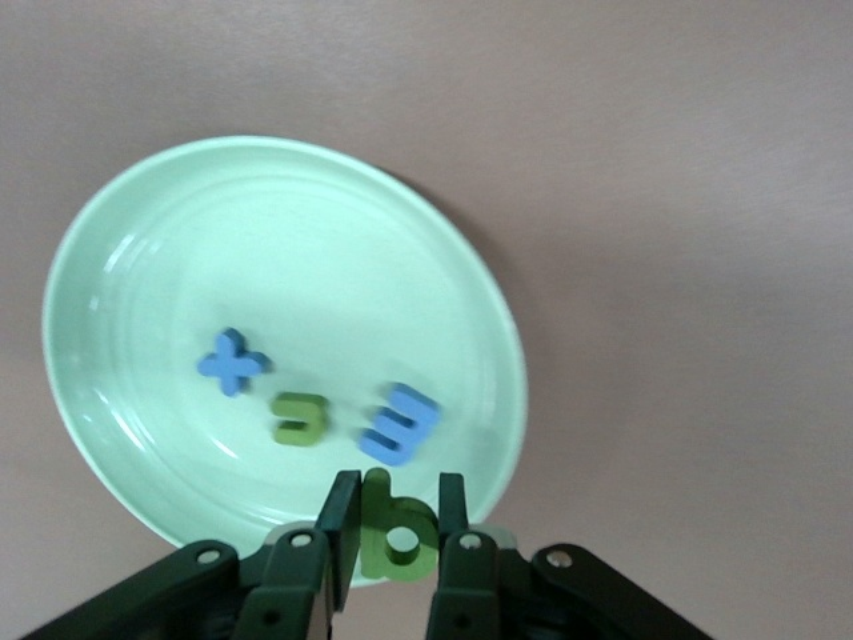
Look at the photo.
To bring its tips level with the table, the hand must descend 0.076 m.
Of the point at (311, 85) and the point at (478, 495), the point at (478, 495) is higher.
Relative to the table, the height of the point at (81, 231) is 0.027 m.
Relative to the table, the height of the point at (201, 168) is 0.018 m.
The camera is 0.209 m above the table.
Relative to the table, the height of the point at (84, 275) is 0.019 m.
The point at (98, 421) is 0.019 m above the table.
